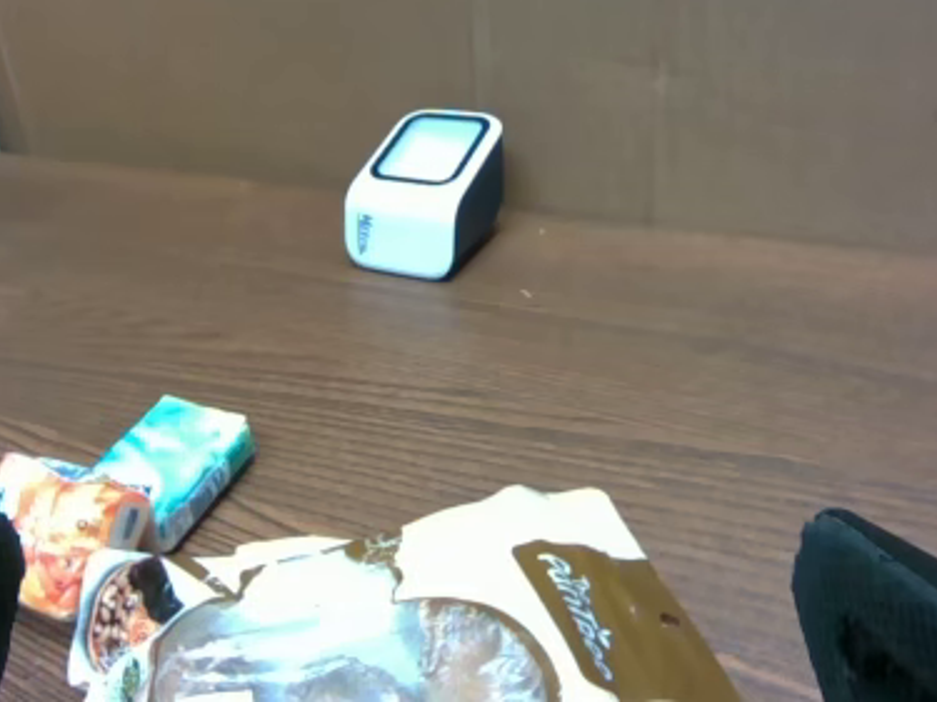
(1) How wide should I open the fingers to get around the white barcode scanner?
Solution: 0.118 m
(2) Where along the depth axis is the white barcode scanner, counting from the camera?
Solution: 0.559 m
